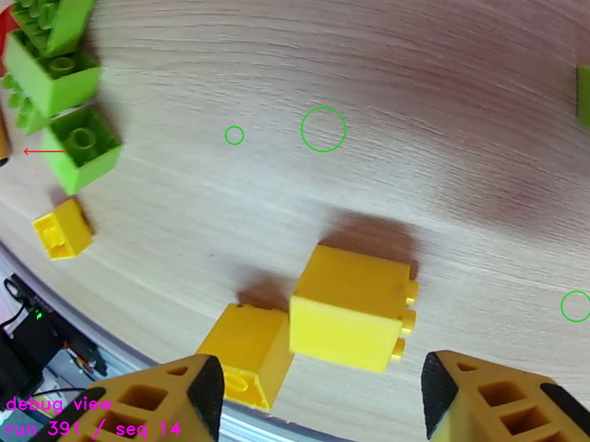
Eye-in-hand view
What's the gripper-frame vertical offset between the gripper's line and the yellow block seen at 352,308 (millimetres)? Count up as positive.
4
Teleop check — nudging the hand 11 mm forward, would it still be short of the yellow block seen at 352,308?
Yes.
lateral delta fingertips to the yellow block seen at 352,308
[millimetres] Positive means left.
-10
